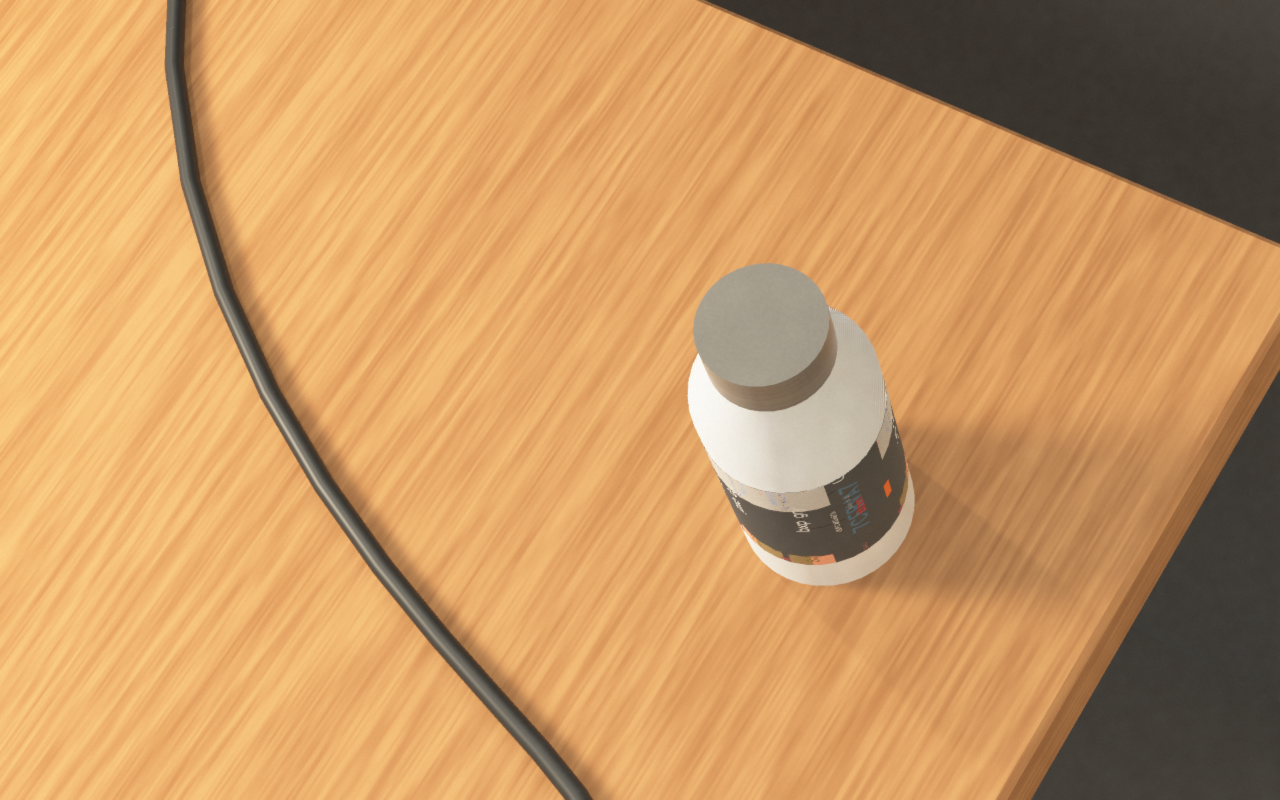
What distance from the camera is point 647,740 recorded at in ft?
1.93

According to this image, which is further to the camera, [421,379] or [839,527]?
[421,379]

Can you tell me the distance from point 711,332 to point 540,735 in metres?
0.13

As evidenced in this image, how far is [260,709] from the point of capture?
613mm

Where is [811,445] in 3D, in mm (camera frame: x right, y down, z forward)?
(38, 10, 525)

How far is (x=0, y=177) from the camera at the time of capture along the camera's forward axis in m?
0.70

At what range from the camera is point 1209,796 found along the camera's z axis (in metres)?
1.32

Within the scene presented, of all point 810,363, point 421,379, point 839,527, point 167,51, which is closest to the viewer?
point 810,363

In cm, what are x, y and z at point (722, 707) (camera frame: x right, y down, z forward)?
(2.1, 7.6, 58.6)

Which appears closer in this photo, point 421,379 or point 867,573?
point 867,573

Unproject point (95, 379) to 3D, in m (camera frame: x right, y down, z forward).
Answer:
(-0.154, -0.006, 0.666)

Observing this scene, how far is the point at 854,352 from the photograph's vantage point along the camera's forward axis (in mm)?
529

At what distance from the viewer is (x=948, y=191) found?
2.080ft

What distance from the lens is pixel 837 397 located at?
0.52 m

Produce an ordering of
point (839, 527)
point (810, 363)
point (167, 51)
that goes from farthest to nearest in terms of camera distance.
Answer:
point (167, 51), point (839, 527), point (810, 363)

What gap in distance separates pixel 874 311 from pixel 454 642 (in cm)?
14.0

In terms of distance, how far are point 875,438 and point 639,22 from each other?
189mm

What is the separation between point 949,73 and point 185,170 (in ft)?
1.12

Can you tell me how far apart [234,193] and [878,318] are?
194mm

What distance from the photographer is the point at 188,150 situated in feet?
2.25

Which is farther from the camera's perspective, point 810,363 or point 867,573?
point 867,573

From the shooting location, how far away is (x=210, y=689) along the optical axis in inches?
24.33
